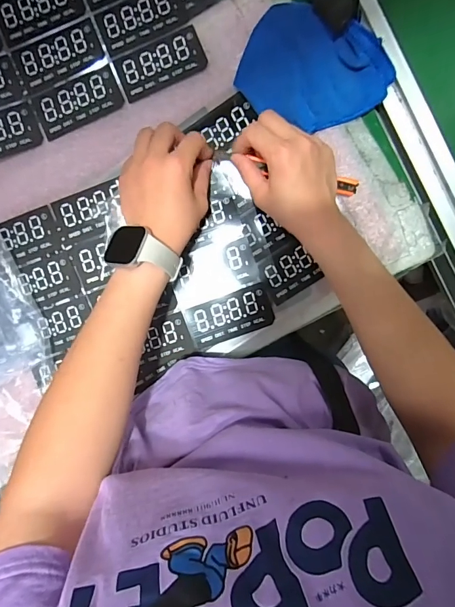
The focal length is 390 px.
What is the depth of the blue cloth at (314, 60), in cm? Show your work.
Edge pixels: (246, 43), (385, 97)
Actual span ≈ 14.8 cm
Apparent span = √((385 − 246)² + (97 − 43)²) = 149 px
Distance from the camera = focal length × actual span ÷ apparent span = 390 × 14.8 ÷ 149 = 38.7 cm
